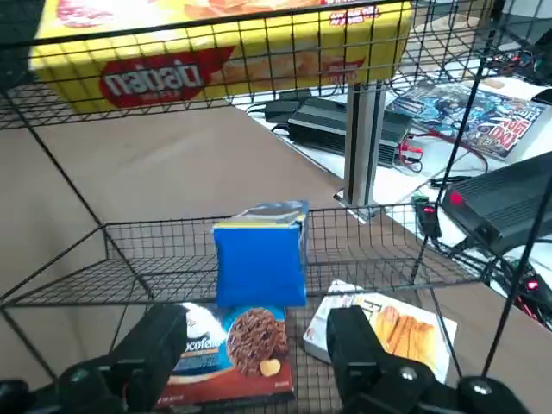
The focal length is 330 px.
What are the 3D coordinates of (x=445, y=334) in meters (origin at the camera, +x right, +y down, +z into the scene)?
(0.190, 0.141, 0.378)

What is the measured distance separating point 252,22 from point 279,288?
0.15 m

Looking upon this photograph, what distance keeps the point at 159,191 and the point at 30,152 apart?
446 mm

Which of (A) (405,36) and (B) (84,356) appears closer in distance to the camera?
(A) (405,36)

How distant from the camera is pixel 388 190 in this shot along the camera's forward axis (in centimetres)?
63.8

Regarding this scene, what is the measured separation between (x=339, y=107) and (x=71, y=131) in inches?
28.84

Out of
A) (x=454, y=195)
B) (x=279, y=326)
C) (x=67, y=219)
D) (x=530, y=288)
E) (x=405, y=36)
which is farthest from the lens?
(x=67, y=219)

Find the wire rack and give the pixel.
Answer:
(173, 262)

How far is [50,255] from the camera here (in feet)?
1.99

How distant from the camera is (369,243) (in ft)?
1.80

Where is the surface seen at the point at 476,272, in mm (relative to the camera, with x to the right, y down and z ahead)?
(296, 92, 495)

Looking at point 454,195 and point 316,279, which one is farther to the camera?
point 454,195

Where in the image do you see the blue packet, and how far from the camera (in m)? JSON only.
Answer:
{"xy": [260, 266], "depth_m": 0.210}

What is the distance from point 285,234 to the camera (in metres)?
0.21

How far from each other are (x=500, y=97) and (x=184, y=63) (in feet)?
2.79

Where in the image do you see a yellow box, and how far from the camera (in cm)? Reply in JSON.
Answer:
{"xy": [285, 59], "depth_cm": 17.4}

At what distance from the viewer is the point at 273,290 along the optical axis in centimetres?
21.1

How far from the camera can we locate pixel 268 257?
0.21 meters

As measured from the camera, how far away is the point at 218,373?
1.222 ft

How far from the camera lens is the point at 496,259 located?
0.48 meters
